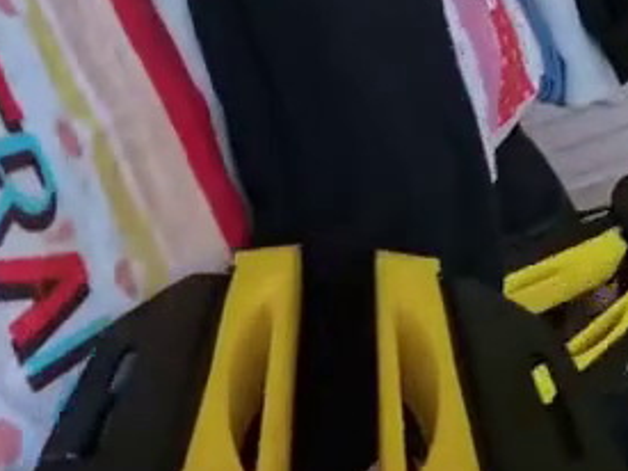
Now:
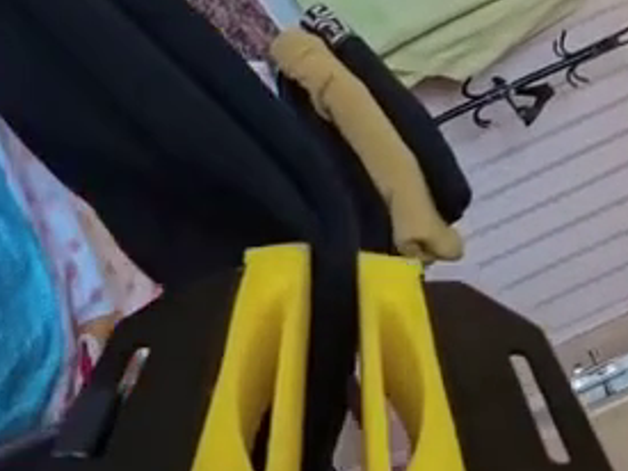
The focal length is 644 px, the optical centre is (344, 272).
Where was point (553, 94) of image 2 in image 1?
out of view
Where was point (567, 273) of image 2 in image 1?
out of view
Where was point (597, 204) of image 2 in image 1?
out of view
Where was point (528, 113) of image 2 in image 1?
out of view
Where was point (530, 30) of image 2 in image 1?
out of view
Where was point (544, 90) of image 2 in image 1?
out of view
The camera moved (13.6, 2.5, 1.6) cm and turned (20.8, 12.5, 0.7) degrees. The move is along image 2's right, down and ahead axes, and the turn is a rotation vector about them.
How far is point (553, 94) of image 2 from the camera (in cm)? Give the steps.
Match in image 1: out of view, so can't triangulate
Estimated depth ≈ 204.3 cm
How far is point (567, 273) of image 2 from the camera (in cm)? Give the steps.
Match in image 1: out of view, so can't triangulate
Estimated depth ≈ 208.2 cm
